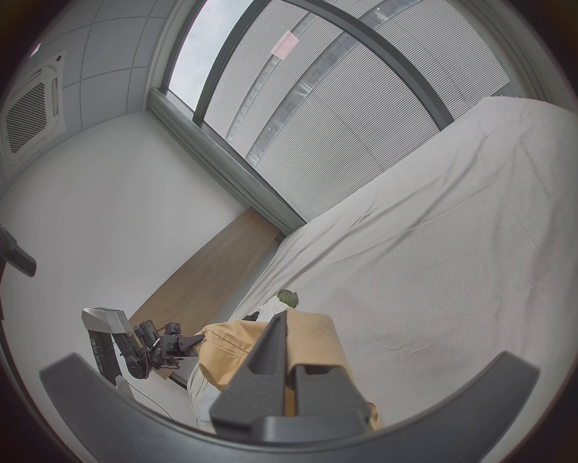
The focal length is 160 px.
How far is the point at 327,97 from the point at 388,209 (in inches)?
36.05

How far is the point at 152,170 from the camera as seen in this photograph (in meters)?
1.10

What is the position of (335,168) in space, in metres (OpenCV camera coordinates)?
(0.362, -0.489, 1.123)

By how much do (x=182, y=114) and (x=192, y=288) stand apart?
5.479 ft

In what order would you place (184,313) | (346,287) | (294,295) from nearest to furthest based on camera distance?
(346,287), (294,295), (184,313)

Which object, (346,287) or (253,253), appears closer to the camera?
(346,287)

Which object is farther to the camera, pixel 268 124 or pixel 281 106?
pixel 268 124

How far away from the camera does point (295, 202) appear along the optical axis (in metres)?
1.45

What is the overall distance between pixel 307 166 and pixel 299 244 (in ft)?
2.11

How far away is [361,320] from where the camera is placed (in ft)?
0.97

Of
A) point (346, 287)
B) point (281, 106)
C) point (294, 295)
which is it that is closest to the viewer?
point (346, 287)

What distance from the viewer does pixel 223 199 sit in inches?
58.29

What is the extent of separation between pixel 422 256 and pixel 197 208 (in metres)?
1.50

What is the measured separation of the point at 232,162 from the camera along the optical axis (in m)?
1.30

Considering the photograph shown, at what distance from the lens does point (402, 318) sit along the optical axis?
0.736ft

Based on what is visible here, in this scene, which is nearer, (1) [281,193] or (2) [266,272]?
(2) [266,272]

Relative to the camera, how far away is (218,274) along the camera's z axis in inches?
41.57

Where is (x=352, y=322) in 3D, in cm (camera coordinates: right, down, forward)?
(14.5, 20.6, 30.9)

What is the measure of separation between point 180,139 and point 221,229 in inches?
44.60

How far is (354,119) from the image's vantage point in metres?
0.87

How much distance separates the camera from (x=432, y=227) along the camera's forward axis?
0.30 meters

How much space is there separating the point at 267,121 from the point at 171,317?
1.59 meters

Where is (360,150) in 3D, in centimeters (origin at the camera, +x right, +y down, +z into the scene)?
(51.1, -58.1, 97.0)
